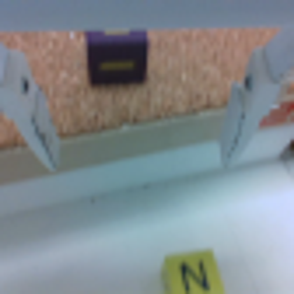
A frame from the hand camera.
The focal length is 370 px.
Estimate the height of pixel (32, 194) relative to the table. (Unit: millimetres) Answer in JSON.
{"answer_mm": 26}

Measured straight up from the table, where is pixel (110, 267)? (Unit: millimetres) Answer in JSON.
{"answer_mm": 0}

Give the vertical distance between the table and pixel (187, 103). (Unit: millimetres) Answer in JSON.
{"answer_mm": 107}

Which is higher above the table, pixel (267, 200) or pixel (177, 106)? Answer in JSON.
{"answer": "pixel (177, 106)"}

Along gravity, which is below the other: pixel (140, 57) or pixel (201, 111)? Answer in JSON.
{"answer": "pixel (201, 111)"}

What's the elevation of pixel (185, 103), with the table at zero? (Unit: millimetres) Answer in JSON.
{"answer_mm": 107}

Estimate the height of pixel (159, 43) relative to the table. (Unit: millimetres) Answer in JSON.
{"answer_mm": 108}

